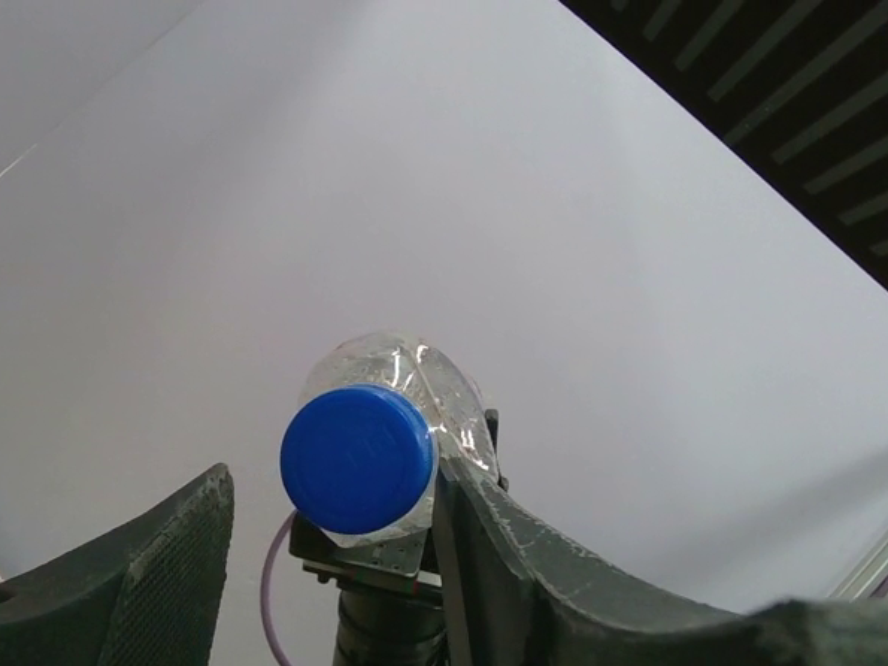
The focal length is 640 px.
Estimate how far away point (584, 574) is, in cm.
8.2
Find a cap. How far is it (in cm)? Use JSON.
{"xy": [358, 447], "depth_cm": 12.7}
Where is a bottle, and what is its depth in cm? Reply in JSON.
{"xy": [390, 417], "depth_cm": 12.4}
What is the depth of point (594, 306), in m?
0.74
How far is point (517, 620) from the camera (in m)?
0.08
